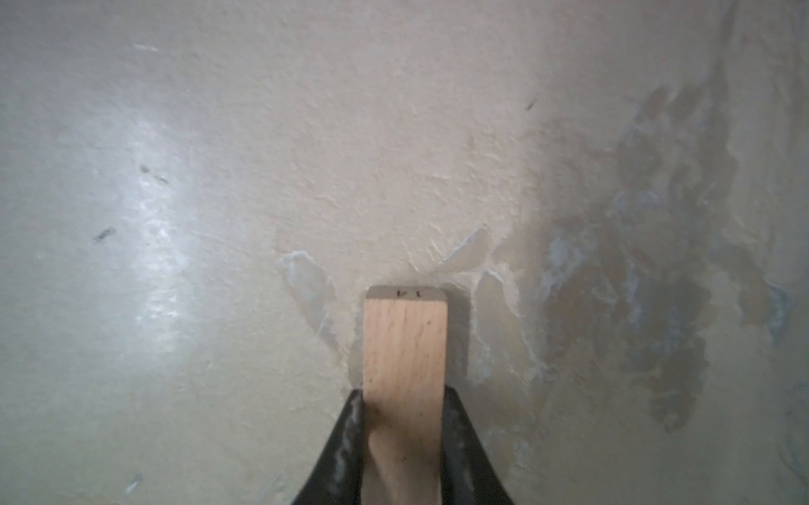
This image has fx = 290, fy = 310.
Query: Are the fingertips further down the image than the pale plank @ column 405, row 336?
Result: yes
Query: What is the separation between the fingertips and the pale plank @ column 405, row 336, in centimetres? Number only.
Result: 2.8
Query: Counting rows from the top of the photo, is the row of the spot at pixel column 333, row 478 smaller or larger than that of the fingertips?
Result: larger
